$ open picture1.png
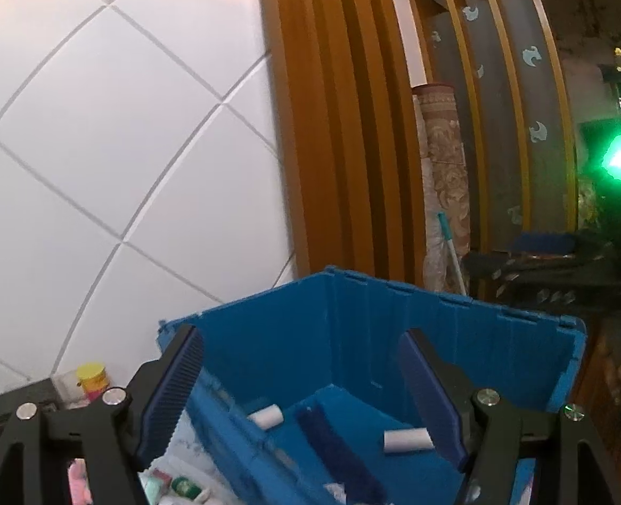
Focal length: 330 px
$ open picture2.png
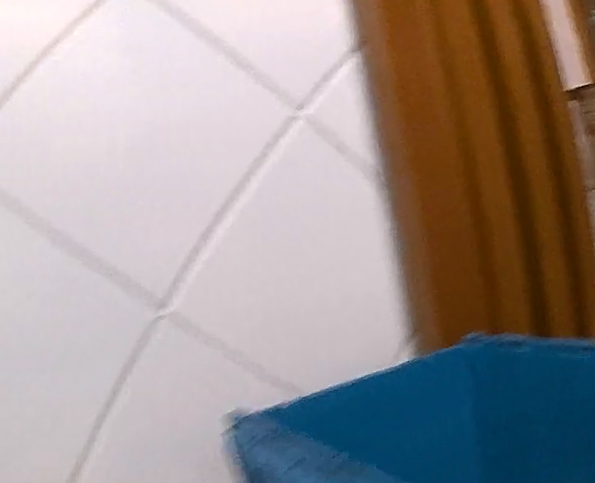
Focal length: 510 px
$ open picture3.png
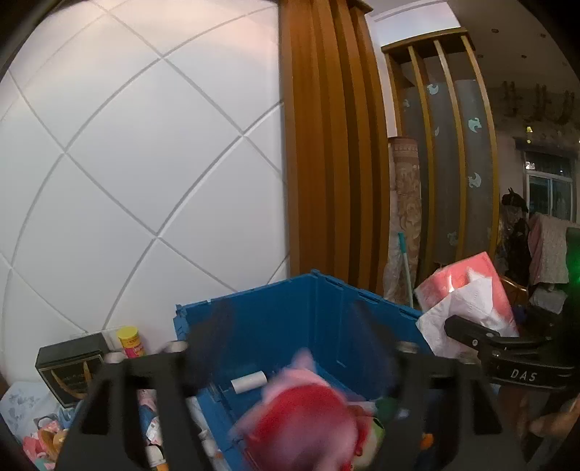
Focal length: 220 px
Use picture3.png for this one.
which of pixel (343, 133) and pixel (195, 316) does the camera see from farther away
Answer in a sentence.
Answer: It would be pixel (343, 133).
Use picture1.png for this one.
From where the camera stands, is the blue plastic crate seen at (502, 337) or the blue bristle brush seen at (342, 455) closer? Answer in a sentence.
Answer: The blue plastic crate is closest.
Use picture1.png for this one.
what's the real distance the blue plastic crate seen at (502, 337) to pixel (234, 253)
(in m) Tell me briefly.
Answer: About 0.654 metres apart.
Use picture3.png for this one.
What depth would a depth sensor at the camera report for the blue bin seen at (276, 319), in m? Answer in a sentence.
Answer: That's 0.616 metres.
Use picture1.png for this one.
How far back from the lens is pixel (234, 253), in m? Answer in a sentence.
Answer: It's about 0.842 metres away.
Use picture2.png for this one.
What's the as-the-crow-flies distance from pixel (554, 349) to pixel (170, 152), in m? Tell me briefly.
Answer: Looks like 0.655 metres.
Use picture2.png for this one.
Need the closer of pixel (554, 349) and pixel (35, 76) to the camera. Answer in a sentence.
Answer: It looks like pixel (554, 349) is nearer.
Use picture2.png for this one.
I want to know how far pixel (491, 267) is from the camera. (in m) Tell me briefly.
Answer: Roughly 0.890 metres.
